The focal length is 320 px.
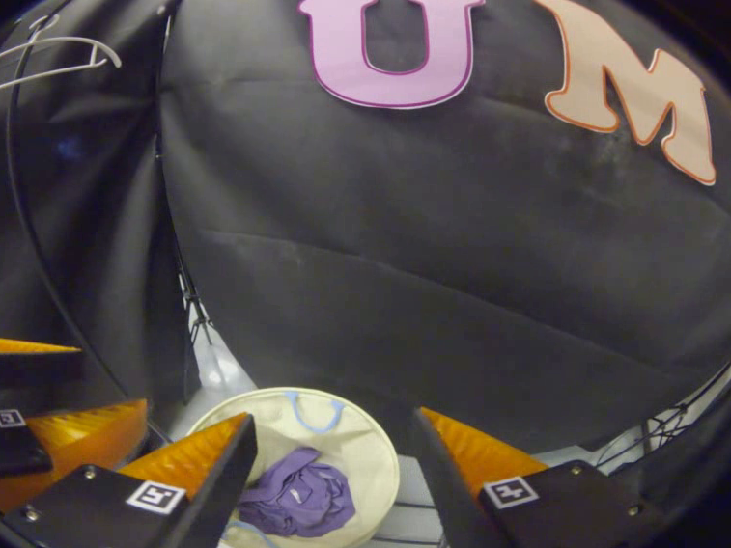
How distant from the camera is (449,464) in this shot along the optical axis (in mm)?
91

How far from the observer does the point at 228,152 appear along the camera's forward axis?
1.578ft

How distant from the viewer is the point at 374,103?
0.384m

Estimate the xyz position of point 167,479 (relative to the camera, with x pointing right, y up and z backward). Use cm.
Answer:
(-6.5, -7.8, -6.5)

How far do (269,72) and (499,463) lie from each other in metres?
0.590

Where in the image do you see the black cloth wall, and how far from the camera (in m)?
(435,257), 0.456 m

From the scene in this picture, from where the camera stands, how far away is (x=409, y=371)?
0.563 m

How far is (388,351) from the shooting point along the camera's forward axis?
55.8 cm

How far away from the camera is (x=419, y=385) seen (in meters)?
0.571

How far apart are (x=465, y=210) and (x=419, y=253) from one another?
10.3cm

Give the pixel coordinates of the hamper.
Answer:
[368, 441]

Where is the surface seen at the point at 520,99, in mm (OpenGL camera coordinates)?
(212, 264, -311)

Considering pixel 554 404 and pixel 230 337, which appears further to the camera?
pixel 230 337

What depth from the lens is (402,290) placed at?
498 mm

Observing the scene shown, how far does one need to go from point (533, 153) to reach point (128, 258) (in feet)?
2.496

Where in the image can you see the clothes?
(297, 499)

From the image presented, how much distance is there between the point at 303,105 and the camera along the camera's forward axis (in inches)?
16.20

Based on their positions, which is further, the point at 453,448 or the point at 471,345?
the point at 471,345

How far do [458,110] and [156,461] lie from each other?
0.477 metres

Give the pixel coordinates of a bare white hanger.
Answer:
(45, 59)

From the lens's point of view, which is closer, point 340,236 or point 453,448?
point 453,448
